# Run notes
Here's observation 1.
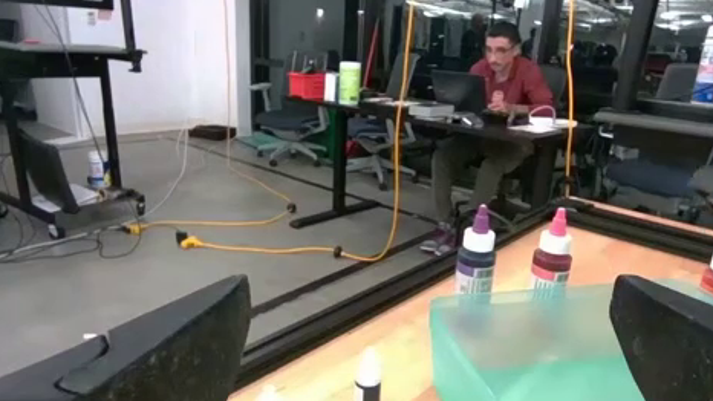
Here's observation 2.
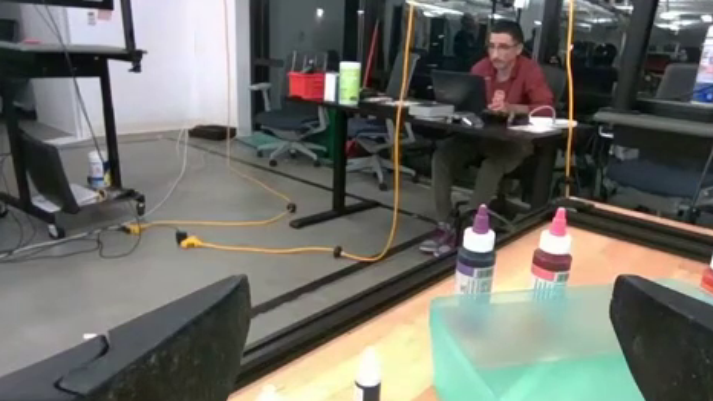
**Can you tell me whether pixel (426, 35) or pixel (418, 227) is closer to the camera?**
Pixel (418, 227)

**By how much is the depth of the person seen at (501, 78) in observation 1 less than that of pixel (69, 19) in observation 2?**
1.01 meters

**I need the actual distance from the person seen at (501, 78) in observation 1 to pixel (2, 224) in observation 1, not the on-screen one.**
~2.68 meters

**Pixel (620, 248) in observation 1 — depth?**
~0.75 meters

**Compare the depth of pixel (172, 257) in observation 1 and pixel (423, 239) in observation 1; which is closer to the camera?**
Pixel (172, 257) in observation 1

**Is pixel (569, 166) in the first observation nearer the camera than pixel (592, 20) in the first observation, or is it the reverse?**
Pixel (569, 166) in the first observation

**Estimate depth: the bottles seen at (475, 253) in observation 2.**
~0.44 meters

